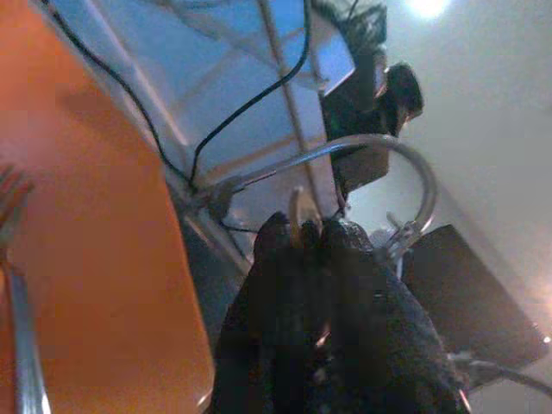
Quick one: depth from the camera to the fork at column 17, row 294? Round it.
0.14 metres.
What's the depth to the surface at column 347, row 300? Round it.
0.06 metres.
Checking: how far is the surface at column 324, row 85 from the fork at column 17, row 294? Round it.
0.39 metres.
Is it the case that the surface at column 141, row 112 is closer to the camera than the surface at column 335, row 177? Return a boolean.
True
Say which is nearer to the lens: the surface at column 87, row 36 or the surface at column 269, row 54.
The surface at column 87, row 36.
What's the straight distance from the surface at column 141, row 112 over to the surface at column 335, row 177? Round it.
0.38 metres.
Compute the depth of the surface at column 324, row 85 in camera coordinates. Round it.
0.44 metres.
